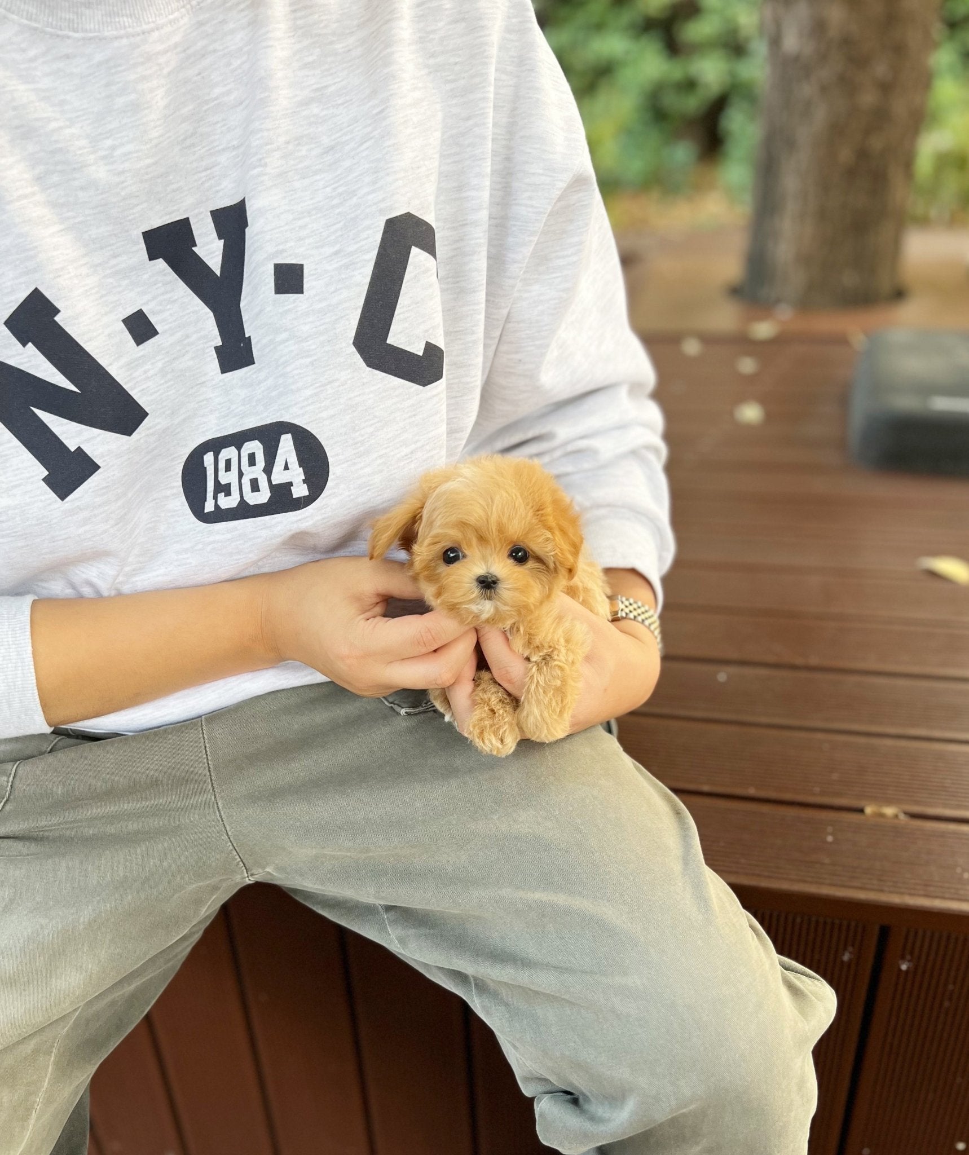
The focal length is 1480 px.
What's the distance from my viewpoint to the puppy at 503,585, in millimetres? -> 868 millimetres
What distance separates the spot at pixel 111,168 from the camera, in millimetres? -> 905 millimetres
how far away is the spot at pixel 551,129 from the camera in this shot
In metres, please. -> 0.982 metres
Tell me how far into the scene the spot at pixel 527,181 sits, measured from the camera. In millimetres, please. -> 988 millimetres
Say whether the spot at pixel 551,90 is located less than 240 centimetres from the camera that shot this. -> Yep
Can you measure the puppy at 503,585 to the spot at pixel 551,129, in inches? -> 12.8 inches
